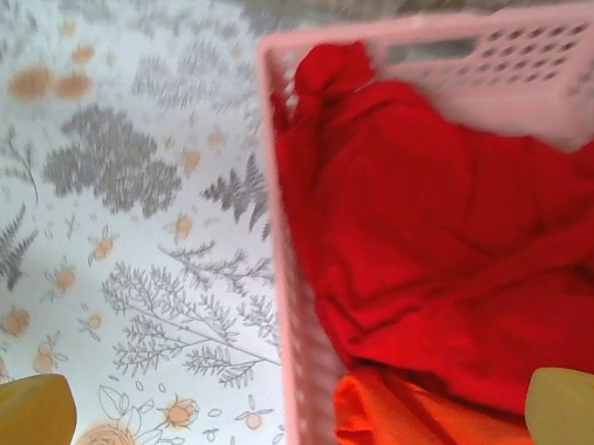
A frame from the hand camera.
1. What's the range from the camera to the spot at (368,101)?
The depth is 32.4 centimeters.
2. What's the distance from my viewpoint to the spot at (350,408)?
It's about 25.2 centimeters away.
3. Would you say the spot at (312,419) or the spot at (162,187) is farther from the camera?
The spot at (162,187) sits farther back.
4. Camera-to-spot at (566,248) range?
Roughly 27.4 centimeters.
